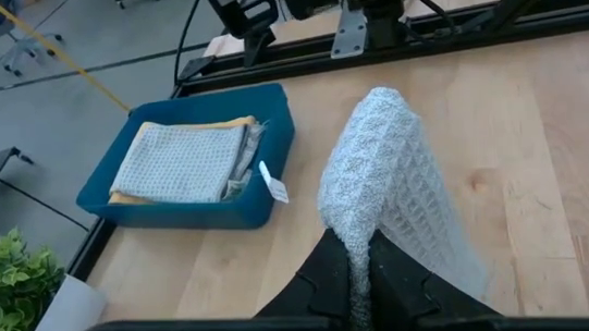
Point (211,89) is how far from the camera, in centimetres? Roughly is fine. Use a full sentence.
Point (211,89) lies at roughly 62 cm from the camera.

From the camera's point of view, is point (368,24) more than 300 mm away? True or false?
True.

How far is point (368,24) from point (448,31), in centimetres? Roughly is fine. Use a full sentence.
Measured in 3D, the distance from point (368,24) to point (448,31) is 11 cm.

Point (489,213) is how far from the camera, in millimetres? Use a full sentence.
From the viewpoint of this photo, point (489,213) is 316 mm away.

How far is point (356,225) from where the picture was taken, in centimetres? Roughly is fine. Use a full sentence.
The estimated depth of point (356,225) from the camera is 9 cm.

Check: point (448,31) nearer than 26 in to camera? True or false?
True.

